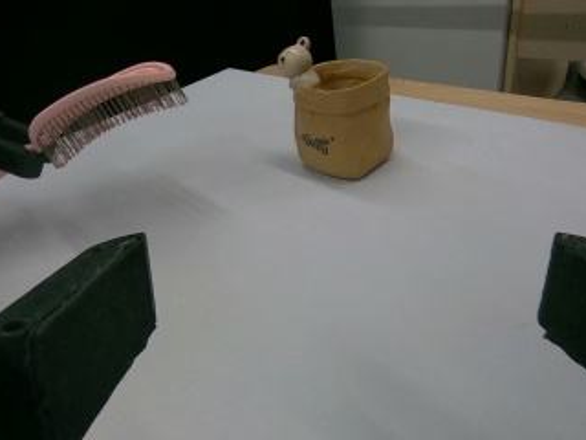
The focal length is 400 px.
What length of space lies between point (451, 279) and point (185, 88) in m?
0.554

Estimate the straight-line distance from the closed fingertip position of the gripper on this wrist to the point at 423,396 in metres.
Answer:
0.104

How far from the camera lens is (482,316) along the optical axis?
0.199 m

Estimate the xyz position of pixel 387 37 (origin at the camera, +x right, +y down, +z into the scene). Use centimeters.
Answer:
(36.9, -71.2, 153.6)

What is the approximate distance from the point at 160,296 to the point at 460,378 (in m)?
0.184

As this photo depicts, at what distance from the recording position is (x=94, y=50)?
1.115 m

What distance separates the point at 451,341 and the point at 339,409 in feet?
0.208

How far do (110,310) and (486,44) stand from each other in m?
1.527

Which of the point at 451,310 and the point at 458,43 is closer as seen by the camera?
the point at 451,310

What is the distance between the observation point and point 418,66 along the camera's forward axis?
1.500 m

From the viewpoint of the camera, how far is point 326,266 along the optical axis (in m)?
0.252

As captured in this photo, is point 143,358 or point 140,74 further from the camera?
point 140,74

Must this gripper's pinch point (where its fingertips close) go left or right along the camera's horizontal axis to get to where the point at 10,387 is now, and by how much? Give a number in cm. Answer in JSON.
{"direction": "left", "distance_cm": 5.4}

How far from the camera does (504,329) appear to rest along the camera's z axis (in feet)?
0.626

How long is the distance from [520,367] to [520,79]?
1.489 meters

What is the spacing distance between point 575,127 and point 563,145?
0.118 ft

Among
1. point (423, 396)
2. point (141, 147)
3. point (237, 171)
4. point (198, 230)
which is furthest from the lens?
point (141, 147)

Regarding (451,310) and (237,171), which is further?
(237,171)

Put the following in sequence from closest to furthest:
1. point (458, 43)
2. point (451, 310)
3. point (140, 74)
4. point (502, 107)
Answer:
point (451, 310) → point (140, 74) → point (502, 107) → point (458, 43)

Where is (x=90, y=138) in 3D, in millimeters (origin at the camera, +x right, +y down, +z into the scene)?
(-151, -61, 303)

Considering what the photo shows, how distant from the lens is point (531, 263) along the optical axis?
220 millimetres

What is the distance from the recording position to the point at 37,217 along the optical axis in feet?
1.263

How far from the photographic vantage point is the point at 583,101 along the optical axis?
1.591 metres

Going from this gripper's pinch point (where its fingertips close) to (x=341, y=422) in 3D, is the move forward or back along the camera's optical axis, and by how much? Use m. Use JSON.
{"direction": "forward", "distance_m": 0.060}

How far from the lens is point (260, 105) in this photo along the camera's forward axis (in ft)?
1.691

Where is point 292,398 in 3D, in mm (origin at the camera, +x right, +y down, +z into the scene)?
(0, 83, 186)

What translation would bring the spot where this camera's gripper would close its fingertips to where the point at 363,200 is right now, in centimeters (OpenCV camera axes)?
(4.0, -2.1, 19.0)
